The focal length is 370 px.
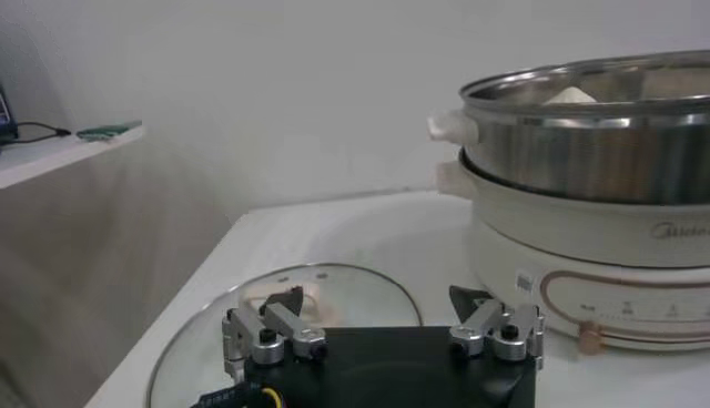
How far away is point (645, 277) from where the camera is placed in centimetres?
27.8

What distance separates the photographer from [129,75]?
688 millimetres

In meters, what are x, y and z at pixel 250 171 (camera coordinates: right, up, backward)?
(-0.214, 0.079, -0.745)

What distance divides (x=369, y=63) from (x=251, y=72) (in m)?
0.218

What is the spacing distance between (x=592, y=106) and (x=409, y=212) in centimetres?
40.5

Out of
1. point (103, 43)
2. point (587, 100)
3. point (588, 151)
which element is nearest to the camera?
point (588, 151)

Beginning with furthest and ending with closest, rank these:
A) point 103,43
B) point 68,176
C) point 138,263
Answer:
1. point 138,263
2. point 68,176
3. point 103,43

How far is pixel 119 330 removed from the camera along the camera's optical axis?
3.115 feet

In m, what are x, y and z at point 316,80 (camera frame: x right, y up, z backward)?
(-0.070, 0.235, -0.663)

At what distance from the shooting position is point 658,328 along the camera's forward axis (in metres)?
0.289

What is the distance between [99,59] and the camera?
0.679 meters

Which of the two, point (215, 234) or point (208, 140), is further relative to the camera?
point (215, 234)

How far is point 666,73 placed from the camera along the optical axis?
0.422 m

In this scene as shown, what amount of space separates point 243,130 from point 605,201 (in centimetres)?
61.8

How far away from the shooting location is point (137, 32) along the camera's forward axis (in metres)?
0.655

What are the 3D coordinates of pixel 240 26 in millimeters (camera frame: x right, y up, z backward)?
(-201, 322, -637)

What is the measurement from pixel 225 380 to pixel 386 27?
573mm

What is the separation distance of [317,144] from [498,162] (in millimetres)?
442

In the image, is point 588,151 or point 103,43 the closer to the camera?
point 588,151

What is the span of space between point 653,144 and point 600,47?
1.562 feet

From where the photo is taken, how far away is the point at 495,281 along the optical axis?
374mm

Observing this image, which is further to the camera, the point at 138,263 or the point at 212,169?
the point at 138,263

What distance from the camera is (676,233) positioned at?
0.259 metres
